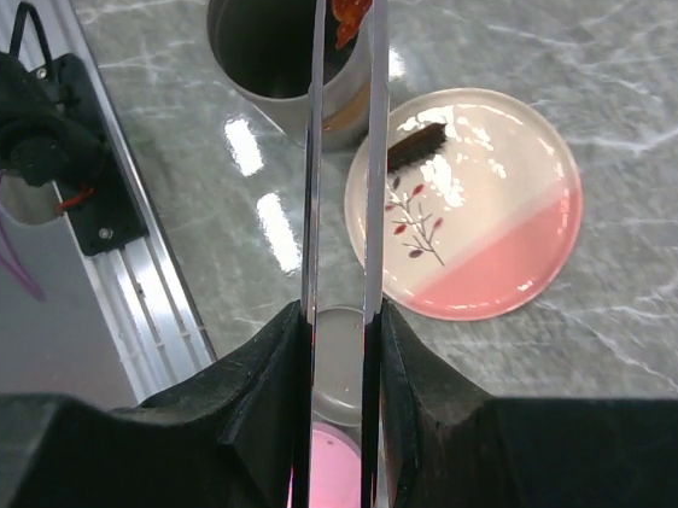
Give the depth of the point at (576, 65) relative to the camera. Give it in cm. Maybe 42.0 cm.
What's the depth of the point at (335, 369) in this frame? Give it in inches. 17.9 in from the camera.
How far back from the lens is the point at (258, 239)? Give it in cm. Depth: 46.6 cm.
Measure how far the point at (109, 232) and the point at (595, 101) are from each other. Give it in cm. Around 47.6 cm.
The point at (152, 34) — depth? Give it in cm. Depth: 48.2 cm.
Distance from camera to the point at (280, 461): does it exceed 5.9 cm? Yes.
